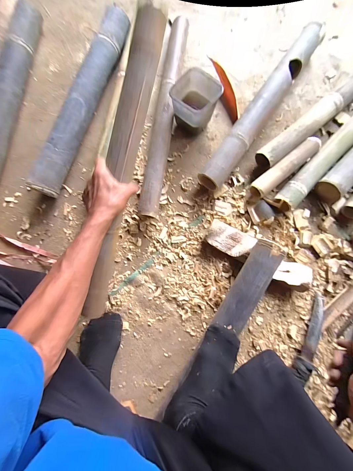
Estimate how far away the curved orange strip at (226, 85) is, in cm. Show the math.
Edges: (216, 61), (234, 123)
Physical span ≈ 20.9 cm
Span in pixels = sqrt((234 - 216)^2 + (123 - 61)^2) = 65 px
Focal length ≈ 210 px
Distance = focal length * physical span / span in pixels = 210 * 20.9 / 65 = 67.5 cm
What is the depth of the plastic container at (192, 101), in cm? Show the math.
Edges: (213, 77), (177, 124)
Physical span ≈ 17.5 cm
Span in pixels = sqrt((213 - 177)^2 + (124 - 77)^2) = 59 px
Distance = focal length * physical span / span in pixels = 210 * 17.5 / 59 = 62.3 cm
